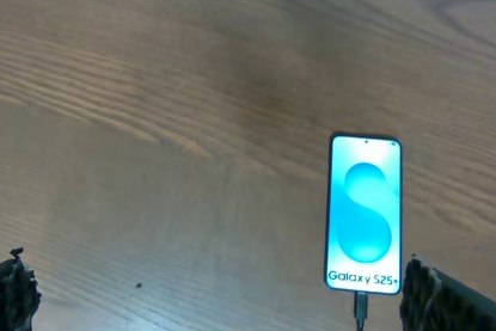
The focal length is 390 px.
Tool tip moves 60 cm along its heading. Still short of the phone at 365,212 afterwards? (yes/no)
No.
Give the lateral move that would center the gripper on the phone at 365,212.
Right by 14.6 cm.
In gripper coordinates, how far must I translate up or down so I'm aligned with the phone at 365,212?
Down by 15.9 cm.
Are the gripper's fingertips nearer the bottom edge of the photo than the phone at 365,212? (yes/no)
Yes.
